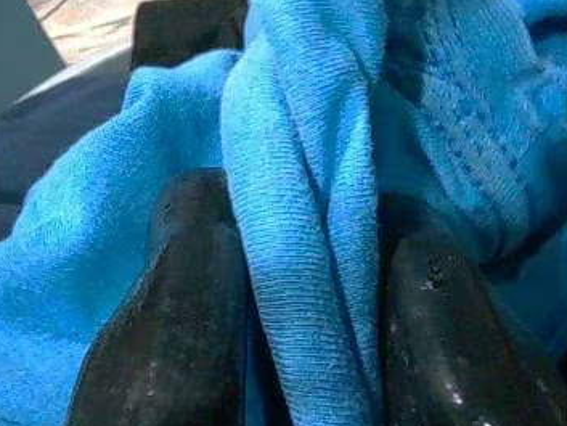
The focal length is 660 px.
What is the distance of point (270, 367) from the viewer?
74 mm

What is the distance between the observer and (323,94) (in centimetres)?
8.0

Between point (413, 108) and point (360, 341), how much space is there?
4.8 cm

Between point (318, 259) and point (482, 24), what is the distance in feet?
0.194

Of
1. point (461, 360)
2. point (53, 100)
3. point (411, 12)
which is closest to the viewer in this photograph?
point (461, 360)

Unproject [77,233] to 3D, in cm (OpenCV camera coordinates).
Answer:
(-3.4, 0.3, 10.5)

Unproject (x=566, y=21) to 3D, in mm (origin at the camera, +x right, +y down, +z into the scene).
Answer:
(98, -67, 228)

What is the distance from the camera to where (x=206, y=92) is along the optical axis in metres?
0.120

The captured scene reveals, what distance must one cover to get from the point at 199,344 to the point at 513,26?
0.080 metres

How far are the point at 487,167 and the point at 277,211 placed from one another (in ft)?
0.165

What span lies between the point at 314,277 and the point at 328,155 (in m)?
0.015

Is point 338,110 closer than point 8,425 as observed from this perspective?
Yes

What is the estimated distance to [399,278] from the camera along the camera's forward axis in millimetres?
71

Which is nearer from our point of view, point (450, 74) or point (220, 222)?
point (220, 222)

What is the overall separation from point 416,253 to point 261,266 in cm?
1.7

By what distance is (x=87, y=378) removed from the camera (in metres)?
0.063

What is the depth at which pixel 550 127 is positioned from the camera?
0.374ft

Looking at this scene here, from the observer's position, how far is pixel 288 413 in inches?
2.87

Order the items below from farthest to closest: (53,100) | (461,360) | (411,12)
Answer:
1. (53,100)
2. (411,12)
3. (461,360)

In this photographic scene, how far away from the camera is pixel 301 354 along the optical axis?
0.232ft

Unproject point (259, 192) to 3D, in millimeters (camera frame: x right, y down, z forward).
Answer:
(-3, -3, 76)

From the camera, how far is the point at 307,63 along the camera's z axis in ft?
0.265
